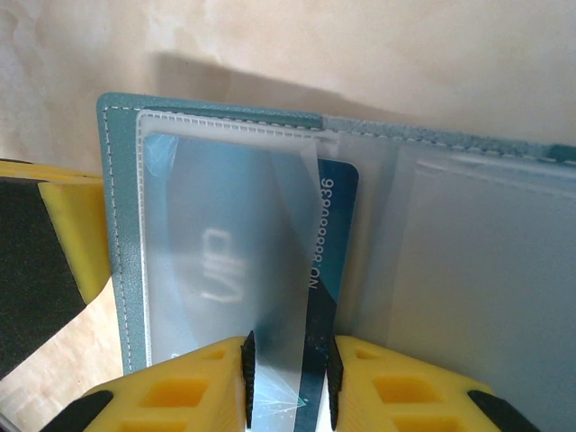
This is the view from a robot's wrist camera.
Hooking the open teal card holder @ (121, 271) and towing it leftward across the picture would take it which way, away from the centre or toward the centre?
A: toward the centre B: away from the centre
-> B: away from the centre
Could the gripper sweep through the whole left half of the photo and hit the part of the open teal card holder @ (121, 271)?
A: no B: yes
-> B: yes
